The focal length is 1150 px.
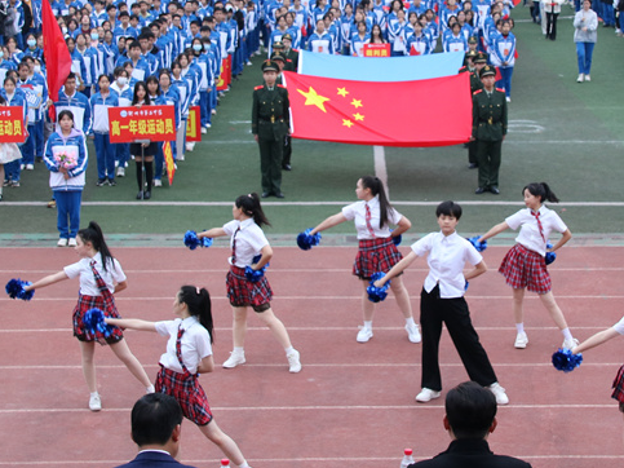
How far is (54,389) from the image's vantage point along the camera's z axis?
991 cm

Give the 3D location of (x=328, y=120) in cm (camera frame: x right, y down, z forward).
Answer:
(23, -156, 1586)

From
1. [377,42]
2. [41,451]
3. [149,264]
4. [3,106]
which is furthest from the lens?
[377,42]

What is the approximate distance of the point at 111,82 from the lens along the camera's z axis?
54.0 ft

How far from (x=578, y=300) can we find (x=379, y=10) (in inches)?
497

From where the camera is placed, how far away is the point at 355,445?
8.70 metres

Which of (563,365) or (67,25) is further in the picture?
(67,25)

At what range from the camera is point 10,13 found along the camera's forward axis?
23.3 metres

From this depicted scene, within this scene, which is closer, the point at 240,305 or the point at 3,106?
the point at 240,305

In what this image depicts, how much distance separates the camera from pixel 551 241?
10.4 m

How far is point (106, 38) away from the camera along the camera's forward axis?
19536mm

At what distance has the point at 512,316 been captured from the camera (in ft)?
37.2

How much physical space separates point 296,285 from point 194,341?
4653 millimetres

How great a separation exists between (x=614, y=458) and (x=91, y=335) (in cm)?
406

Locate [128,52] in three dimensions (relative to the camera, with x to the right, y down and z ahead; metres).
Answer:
(-2.85, -2.83, 18.00)

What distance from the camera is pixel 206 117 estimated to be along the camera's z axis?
65.7ft

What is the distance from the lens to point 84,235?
8909 mm

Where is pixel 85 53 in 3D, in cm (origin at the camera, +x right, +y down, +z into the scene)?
(-362, -289, 1856)

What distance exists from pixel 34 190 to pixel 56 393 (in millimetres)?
7179

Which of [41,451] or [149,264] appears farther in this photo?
[149,264]

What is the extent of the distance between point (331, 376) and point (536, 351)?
1943mm

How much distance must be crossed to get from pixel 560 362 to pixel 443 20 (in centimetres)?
1702

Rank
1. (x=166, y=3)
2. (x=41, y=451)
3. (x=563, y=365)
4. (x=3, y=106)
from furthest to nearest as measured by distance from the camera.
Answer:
(x=166, y=3)
(x=3, y=106)
(x=41, y=451)
(x=563, y=365)
